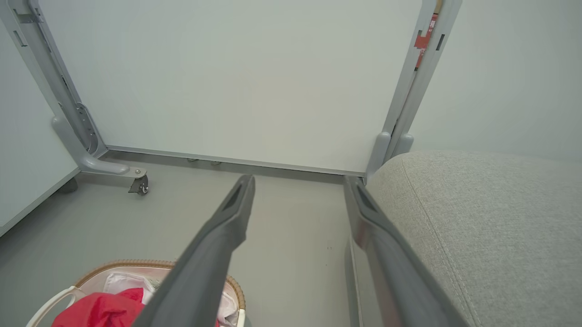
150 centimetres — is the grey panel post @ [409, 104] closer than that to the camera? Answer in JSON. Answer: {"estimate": true}
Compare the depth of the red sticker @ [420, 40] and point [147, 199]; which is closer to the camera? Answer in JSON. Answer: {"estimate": "red sticker @ [420, 40]"}
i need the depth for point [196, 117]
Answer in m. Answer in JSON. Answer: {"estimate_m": 0.685}
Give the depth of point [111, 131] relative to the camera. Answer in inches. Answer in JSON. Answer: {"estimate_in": 29.4}
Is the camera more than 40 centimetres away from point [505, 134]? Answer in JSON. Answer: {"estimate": true}
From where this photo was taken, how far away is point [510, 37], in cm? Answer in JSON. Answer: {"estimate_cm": 48.1}
